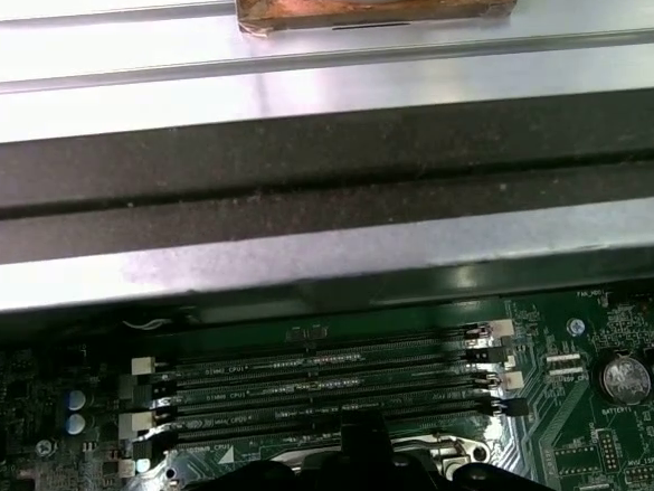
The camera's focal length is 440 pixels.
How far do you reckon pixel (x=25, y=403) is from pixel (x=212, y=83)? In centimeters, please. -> ~17.8cm.
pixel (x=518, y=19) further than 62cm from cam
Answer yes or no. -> No.
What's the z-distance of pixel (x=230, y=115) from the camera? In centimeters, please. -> ~24.0cm.
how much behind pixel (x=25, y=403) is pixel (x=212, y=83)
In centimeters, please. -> ~6.1cm.
